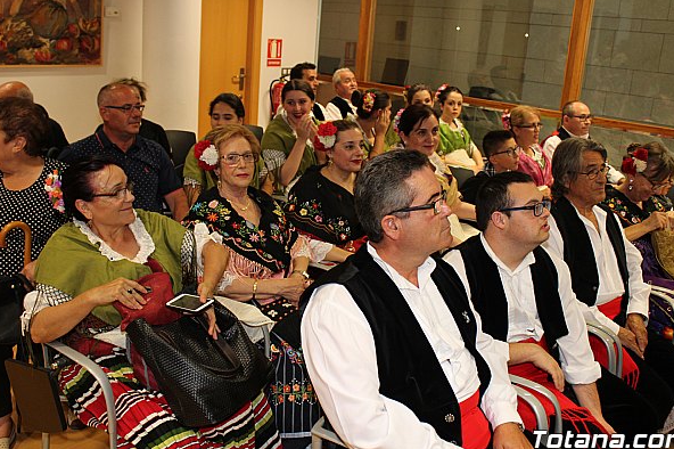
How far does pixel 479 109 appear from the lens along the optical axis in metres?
8.66

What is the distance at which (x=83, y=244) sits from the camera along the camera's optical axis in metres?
2.82

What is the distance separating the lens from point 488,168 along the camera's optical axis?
5.52m

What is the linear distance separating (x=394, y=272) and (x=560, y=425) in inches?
32.3

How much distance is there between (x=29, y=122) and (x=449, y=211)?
72.8 inches

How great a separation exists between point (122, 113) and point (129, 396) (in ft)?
6.36

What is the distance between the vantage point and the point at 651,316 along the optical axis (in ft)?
12.7

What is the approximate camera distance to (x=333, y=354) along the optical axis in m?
2.16

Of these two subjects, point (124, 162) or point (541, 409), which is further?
point (124, 162)

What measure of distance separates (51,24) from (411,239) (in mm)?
5586

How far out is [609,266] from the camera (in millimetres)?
3610

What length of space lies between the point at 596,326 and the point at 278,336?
4.42ft

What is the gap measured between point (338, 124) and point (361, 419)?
2224mm

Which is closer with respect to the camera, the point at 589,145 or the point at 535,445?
the point at 535,445

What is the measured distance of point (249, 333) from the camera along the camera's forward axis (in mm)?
3043

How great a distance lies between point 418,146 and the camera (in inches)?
191

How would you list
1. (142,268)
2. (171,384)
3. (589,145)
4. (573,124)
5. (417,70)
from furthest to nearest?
1. (417,70)
2. (573,124)
3. (589,145)
4. (142,268)
5. (171,384)

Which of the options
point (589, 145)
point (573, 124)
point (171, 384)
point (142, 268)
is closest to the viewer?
point (171, 384)

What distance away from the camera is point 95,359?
274 cm

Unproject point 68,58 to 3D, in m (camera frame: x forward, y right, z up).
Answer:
(7.08, -2.48, 1.53)

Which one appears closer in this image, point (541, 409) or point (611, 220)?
point (541, 409)

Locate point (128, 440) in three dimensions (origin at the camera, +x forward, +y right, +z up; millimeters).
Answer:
(2491, -678, -700)

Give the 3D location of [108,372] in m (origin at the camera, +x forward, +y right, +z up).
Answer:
(2.68, -0.80, -0.51)
